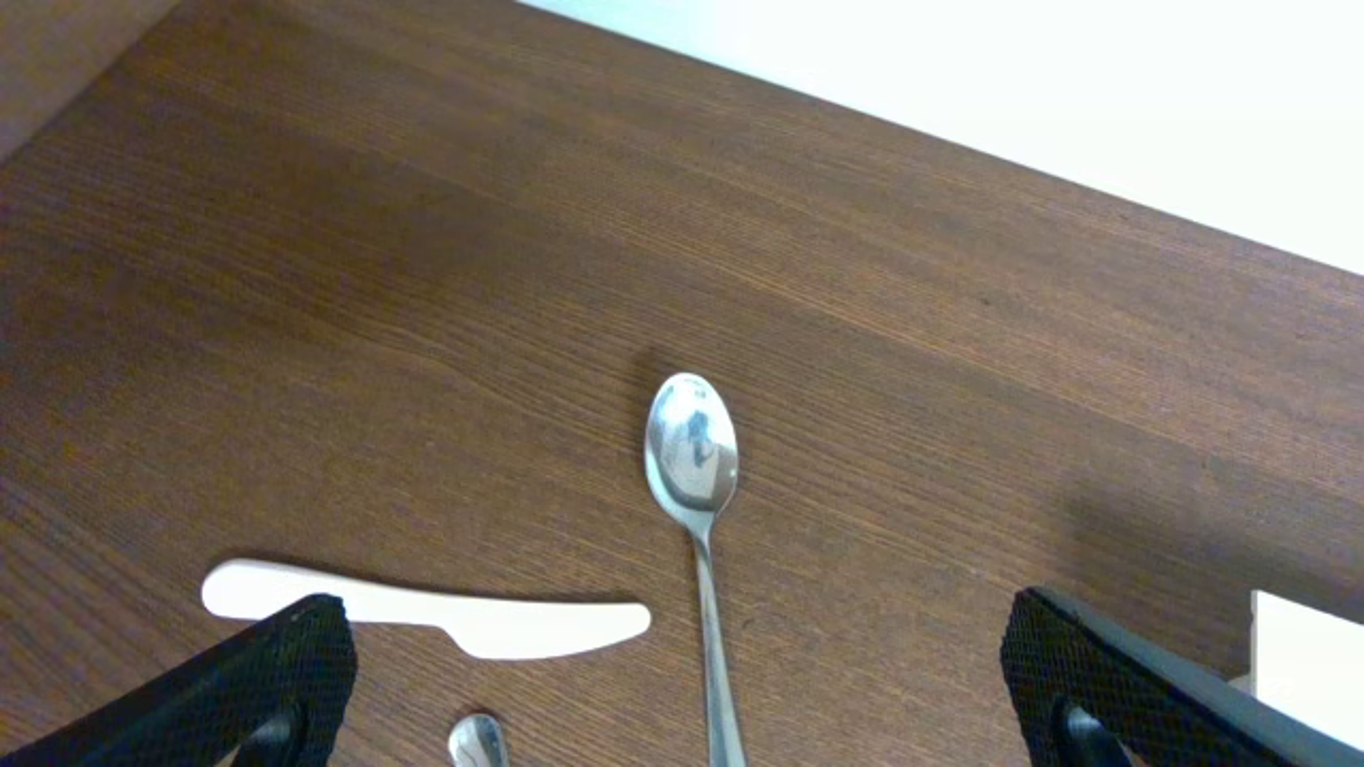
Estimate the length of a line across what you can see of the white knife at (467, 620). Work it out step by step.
True span ≈ 17.1 cm
Edge pixels: (203, 590), (629, 639)
Span in the image = √((629 − 203)² + (639 − 590)²) = 429 px
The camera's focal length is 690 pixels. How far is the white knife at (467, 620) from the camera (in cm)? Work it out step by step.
Distance = focal length × true span ÷ span in the image = 690 × 17.1 ÷ 429 = 27.5 cm
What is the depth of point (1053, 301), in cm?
36.4
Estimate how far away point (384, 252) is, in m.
0.355
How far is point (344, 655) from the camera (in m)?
0.094
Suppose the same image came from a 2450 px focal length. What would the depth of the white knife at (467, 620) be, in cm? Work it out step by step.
Distance = focal length × true span ÷ span in the image = 2450 × 17.1 ÷ 429 = 97.7 cm
